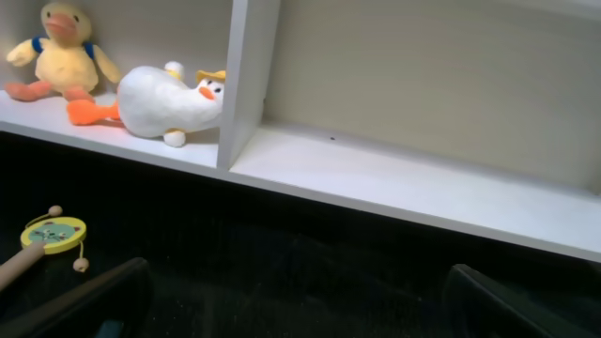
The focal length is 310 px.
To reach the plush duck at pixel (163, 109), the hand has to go left.
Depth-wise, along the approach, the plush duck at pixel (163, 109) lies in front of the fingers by twenty-four centimetres.
